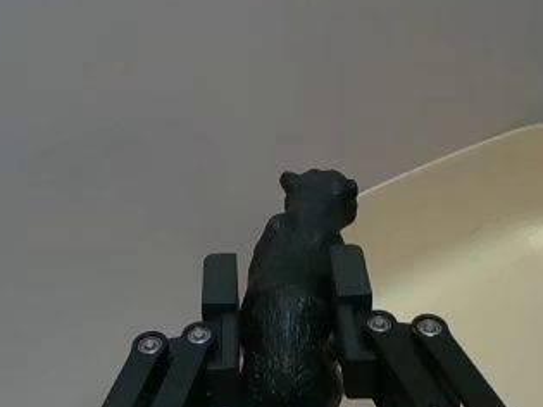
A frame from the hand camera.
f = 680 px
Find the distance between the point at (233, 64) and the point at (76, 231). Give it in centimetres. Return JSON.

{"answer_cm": 10.6}

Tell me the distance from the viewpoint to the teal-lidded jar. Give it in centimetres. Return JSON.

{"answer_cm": null}

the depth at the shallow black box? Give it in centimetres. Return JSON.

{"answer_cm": null}

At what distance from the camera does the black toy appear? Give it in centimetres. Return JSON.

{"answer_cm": 16.6}

